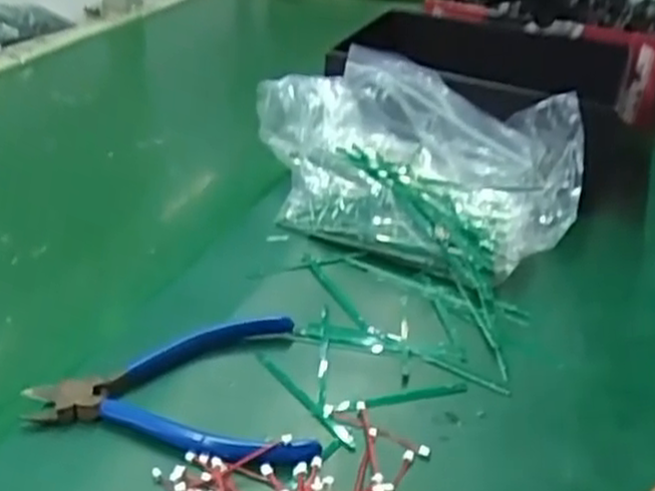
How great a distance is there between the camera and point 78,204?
70.7 centimetres

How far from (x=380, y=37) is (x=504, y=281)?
0.424m

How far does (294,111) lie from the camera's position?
608 millimetres

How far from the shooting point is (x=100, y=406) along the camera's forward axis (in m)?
0.379

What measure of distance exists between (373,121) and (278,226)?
10.7 centimetres

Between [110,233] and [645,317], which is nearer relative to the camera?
[645,317]

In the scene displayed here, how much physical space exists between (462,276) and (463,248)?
1.8cm

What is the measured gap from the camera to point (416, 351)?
1.463 feet

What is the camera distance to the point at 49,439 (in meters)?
0.372

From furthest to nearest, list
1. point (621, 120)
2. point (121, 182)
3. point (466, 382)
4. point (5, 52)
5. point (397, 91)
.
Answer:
point (5, 52)
point (621, 120)
point (121, 182)
point (397, 91)
point (466, 382)

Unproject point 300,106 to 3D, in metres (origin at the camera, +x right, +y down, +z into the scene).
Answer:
(-0.021, -0.108, 0.608)

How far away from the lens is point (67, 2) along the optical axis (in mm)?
1376

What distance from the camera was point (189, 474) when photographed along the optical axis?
1.165 ft

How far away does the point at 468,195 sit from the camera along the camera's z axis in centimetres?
53.9

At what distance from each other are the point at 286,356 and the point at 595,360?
0.178 metres

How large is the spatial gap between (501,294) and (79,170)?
1.294ft

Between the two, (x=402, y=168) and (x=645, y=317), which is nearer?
(x=645, y=317)

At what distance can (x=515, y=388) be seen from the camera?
0.426 metres

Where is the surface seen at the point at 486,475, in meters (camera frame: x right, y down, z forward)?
(0.076, 0.110, 0.370)

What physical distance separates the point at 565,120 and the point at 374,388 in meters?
0.287

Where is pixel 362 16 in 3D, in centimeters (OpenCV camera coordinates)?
(6.9, -45.2, 154.1)

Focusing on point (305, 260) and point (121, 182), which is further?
point (121, 182)

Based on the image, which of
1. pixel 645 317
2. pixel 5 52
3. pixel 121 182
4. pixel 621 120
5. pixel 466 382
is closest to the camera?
pixel 466 382
